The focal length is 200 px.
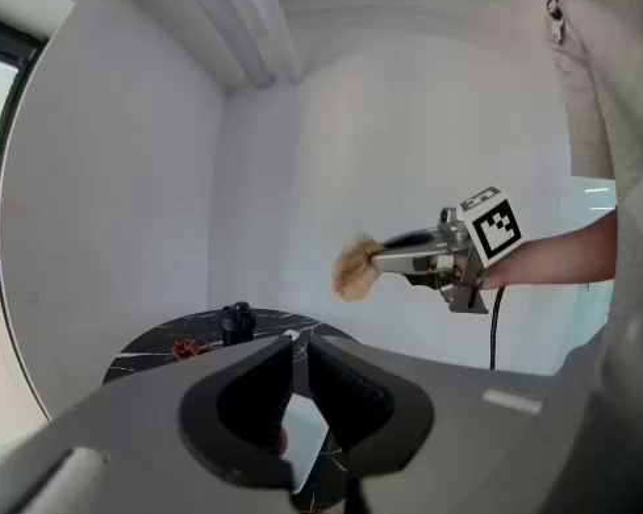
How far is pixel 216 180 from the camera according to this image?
43.54 inches

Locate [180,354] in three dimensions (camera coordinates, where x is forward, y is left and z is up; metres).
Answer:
(0.477, 0.406, -0.299)

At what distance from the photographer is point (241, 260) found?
3.659ft

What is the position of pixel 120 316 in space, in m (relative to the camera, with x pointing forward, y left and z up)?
(0.583, 0.830, -0.274)

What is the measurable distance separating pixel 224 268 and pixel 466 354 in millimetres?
1474

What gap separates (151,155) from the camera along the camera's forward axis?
2.127ft

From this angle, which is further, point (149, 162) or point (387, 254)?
point (149, 162)

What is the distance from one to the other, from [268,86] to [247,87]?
17.1 centimetres

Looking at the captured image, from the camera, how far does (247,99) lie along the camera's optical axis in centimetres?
102.3

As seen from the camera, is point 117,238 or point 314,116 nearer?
point 117,238

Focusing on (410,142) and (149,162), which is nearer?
(149,162)

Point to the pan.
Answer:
(307, 435)

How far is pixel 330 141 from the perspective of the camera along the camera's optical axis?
953 mm

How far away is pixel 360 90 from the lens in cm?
89.1

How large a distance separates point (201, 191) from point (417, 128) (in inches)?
49.97

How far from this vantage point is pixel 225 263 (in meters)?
1.137

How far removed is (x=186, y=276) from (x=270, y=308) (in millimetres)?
522

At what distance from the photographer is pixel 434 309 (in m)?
0.928
